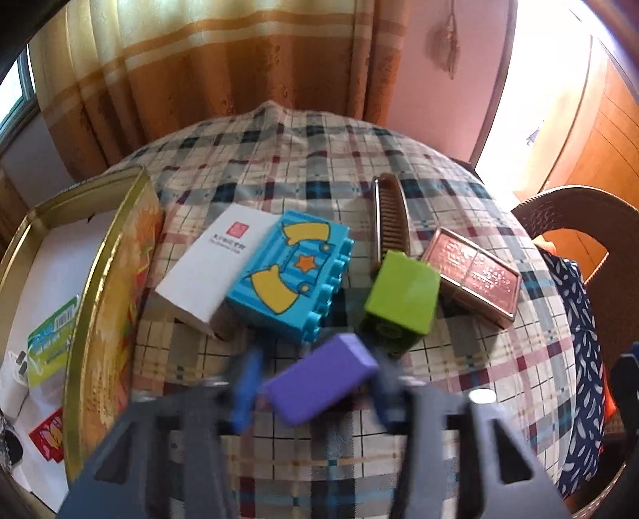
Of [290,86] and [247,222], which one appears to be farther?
[290,86]

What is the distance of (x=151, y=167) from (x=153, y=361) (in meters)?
0.224

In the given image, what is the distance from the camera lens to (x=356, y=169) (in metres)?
0.208

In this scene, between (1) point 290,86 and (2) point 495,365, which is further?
(1) point 290,86

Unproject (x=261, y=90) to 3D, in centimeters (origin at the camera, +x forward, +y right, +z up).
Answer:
(41.9, -11.3, 40.3)

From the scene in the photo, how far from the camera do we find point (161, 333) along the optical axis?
12.4cm

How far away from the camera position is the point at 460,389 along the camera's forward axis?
0.104 meters

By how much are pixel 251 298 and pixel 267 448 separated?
74 mm

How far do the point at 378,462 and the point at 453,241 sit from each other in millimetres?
138

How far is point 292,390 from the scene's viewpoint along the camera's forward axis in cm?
7.6

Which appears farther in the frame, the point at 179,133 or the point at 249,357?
the point at 179,133

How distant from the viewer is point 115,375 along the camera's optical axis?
91mm

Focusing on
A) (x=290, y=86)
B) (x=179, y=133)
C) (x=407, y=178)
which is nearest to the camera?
(x=407, y=178)

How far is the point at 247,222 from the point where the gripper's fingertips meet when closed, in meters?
0.074

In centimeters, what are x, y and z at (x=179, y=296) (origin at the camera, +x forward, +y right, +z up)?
(11.0, -6.7, -1.1)

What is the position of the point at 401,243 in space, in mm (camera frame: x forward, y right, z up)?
(145, 56, 18)

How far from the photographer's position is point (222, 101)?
1.389 ft

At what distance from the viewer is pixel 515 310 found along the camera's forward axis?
10.9 centimetres

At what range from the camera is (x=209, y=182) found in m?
0.202

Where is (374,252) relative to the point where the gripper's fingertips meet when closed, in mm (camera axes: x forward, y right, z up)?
(16, 38, 47)

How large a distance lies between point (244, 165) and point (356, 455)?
9.62 inches

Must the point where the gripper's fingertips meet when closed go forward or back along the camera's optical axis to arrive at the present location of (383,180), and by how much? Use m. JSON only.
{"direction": "forward", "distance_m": 0.051}

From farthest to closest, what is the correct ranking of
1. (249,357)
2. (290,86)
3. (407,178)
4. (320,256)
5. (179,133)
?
1. (290,86)
2. (179,133)
3. (407,178)
4. (320,256)
5. (249,357)

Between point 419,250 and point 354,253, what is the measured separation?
0.048m

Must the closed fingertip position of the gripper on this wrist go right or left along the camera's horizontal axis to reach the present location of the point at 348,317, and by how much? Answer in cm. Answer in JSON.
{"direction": "right", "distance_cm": 2.0}

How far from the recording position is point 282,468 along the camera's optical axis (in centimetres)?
8.8

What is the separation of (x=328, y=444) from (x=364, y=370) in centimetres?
5.0
